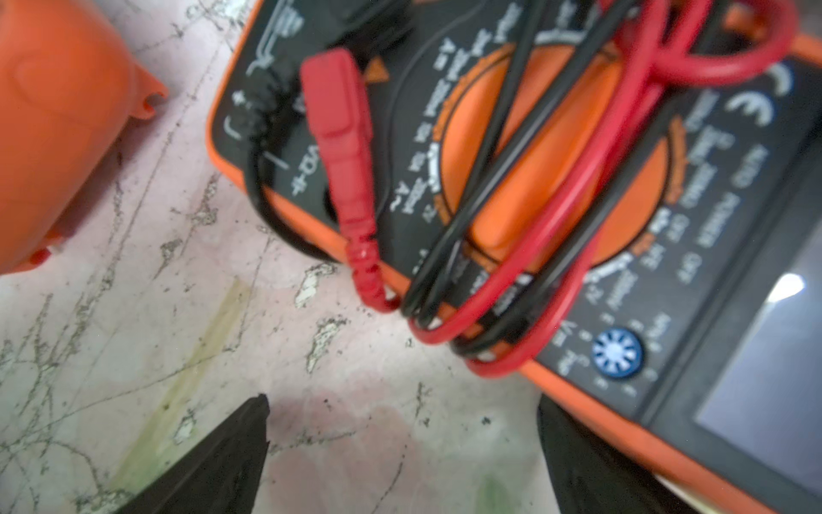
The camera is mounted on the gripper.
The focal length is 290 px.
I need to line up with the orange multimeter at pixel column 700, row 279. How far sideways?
Right 54 mm
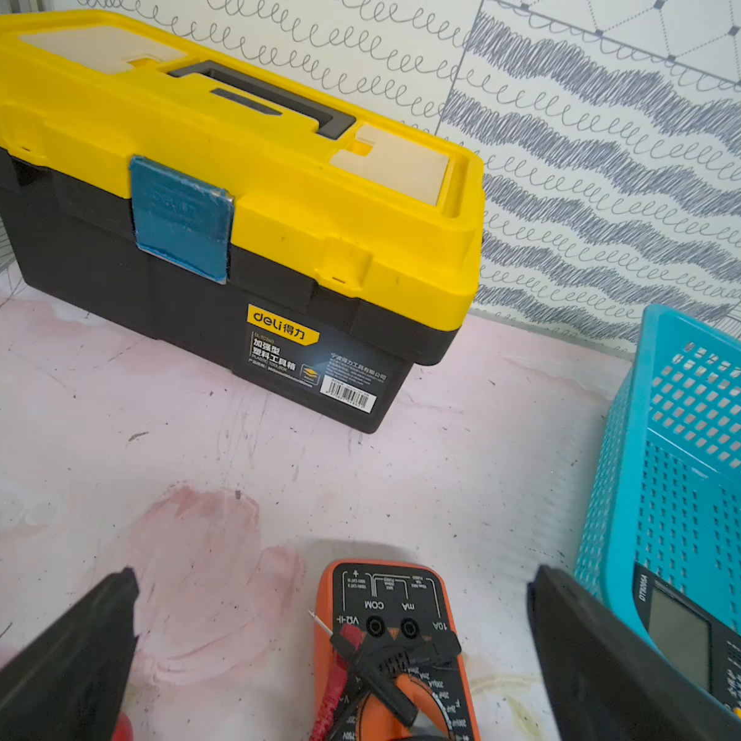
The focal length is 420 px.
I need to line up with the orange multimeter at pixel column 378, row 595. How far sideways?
Right 24 mm
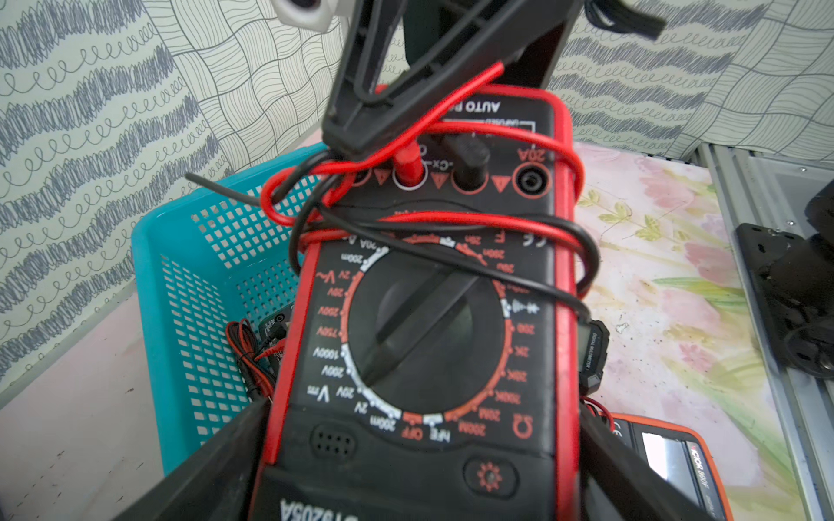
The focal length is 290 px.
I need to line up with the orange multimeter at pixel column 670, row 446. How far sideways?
Right 204 mm
